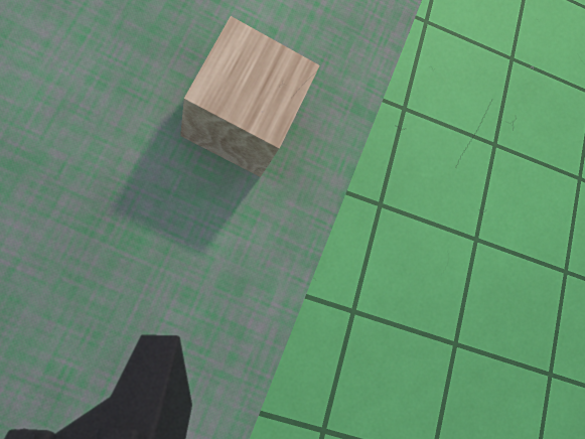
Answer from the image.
- point-to-point distance the spot at pixel 517,99–the cube at 246,97 (centimeters): 15.4
- the cube at 246,97 depth estimate (centimeters): 18.9
- the spot at pixel 517,99 depth from viewpoint (centimeters): 26.7
